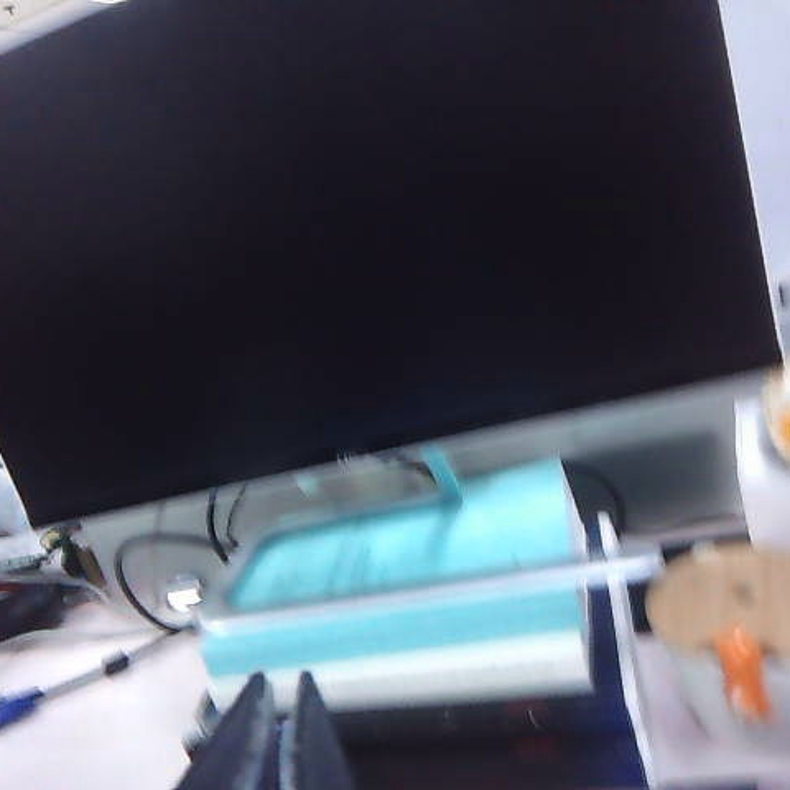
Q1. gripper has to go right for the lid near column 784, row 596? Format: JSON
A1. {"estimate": true}

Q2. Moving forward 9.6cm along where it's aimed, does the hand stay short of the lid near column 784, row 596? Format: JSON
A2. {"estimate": true}

